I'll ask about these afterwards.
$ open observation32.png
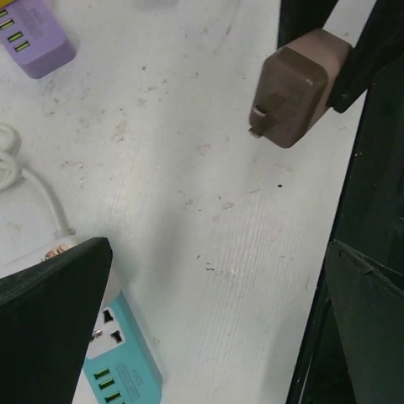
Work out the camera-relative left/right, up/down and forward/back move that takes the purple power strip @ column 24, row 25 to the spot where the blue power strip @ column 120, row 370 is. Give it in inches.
3.2 in right / 11.4 in down / 0.0 in forward

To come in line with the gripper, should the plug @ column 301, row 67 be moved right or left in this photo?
left

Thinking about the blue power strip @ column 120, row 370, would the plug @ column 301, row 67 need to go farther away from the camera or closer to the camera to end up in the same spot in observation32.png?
farther

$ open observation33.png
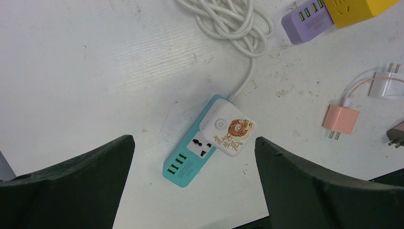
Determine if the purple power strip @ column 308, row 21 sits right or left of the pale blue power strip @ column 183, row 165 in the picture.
right

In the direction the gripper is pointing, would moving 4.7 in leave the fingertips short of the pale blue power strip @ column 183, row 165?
no

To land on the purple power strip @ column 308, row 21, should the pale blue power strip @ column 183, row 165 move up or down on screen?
up

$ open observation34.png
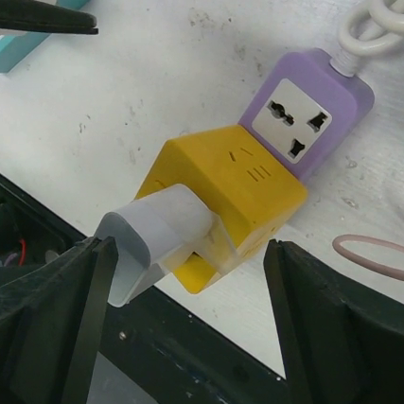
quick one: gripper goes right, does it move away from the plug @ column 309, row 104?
no

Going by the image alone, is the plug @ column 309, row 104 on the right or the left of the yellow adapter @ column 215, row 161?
right

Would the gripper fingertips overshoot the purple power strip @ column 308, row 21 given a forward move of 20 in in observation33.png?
yes

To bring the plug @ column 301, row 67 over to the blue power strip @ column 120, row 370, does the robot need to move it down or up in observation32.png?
down

